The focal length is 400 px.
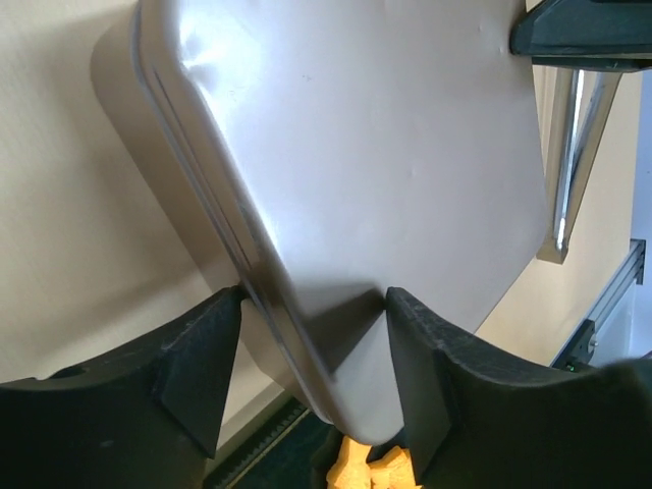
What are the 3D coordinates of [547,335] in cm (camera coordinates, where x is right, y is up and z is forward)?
(26.6, -10.4, 48.0)

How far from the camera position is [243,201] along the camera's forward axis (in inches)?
4.37

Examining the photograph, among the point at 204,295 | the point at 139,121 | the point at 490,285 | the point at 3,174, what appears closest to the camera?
the point at 3,174

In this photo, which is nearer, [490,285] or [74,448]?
[74,448]

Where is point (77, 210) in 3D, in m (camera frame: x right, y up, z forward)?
(-0.090, 0.014, 0.142)

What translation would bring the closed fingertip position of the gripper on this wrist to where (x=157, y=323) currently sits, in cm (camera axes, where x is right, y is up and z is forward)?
(-6.7, -1.5, 2.0)

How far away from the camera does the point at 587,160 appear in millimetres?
393

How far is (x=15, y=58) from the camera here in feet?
0.407

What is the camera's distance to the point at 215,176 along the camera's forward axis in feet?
0.365

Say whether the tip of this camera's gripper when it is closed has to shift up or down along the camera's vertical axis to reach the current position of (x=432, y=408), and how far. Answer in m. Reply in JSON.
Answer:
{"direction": "down", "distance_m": 0.017}

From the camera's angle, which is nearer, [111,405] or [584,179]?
[111,405]

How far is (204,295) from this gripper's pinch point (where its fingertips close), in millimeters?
60

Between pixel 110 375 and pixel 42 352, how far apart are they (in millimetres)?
100

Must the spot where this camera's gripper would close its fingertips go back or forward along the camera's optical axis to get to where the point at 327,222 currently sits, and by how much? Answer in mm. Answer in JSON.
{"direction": "back", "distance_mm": 20}

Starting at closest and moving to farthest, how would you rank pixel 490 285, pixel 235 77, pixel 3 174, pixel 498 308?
pixel 235 77 < pixel 3 174 < pixel 490 285 < pixel 498 308

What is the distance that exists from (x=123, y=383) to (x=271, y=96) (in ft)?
0.268

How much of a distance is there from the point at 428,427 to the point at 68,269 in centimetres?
13.4

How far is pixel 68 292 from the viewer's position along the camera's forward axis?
145mm

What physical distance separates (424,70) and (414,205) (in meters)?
0.051

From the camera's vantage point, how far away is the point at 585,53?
0.182 m

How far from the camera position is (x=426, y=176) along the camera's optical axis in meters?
0.159

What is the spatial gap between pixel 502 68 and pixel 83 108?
17.8 cm

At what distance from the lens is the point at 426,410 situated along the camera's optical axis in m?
0.088

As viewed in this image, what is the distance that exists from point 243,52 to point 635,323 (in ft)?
2.905

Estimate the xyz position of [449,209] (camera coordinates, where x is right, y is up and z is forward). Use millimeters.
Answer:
(52, 18, 173)

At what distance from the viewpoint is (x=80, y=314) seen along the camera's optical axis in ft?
0.490

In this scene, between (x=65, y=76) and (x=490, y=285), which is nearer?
(x=65, y=76)
